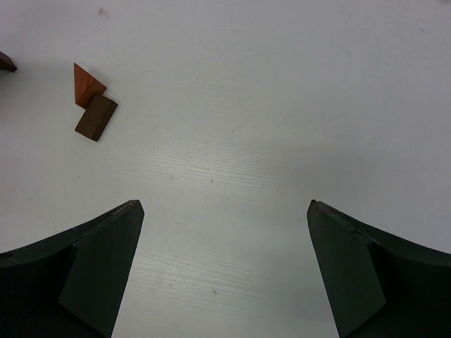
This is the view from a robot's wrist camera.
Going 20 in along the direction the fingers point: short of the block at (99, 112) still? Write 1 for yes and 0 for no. 0
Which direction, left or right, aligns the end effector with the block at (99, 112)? I'm going with left.
